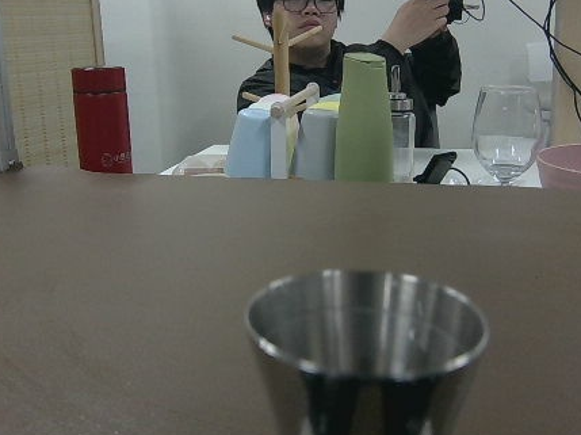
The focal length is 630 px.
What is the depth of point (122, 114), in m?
0.778
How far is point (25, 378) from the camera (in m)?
0.319
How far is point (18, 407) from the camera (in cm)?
29.5
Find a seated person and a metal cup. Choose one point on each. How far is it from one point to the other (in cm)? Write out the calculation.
Seated person: pixel (299, 7), depth: about 142.0 cm
Metal cup: pixel (366, 359), depth: about 14.0 cm
Offset across the image: about 37.5 cm
Depth offset = 142.0 - 14.0 = 128.0 cm
Straight-line distance = sqrt(offset across the image^2 + depth offset^2) = sqrt(37.5^2 + 128.0^2) = 133.4 cm
